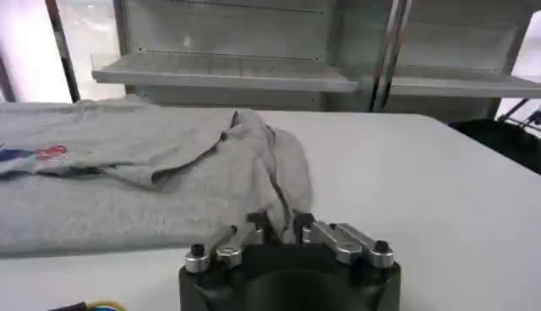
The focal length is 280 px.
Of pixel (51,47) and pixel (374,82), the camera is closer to pixel (374,82).
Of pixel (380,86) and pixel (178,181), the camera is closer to pixel (178,181).
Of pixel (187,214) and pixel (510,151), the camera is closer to pixel (187,214).
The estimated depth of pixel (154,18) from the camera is 1.19 m.
